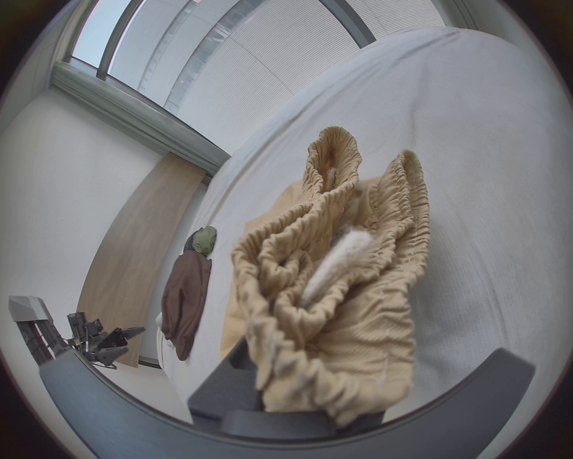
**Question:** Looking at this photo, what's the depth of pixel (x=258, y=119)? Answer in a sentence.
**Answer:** The distance from the camera to pixel (x=258, y=119) is 41.2 in.

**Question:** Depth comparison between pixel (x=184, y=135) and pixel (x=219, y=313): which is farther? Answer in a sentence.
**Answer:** In terms of distance to the camera, between pixel (x=184, y=135) and pixel (x=219, y=313) the larger belongs to pixel (x=184, y=135).

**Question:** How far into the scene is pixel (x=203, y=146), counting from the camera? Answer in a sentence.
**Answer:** The estimated depth of pixel (x=203, y=146) from the camera is 42.7 in.

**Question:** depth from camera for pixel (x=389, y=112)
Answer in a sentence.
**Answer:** Pixel (x=389, y=112) has a depth from the camera of 7.2 in.

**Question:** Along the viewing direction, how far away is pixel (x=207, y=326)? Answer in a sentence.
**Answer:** Pixel (x=207, y=326) sits 11.3 in from the camera.

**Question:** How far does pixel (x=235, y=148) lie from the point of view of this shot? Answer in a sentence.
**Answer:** Relative to the camera, pixel (x=235, y=148) sits at a depth of 48.0 in.

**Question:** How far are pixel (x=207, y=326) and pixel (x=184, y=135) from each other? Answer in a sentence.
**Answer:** A straight line from pixel (x=207, y=326) to pixel (x=184, y=135) would be 52.4 in long.

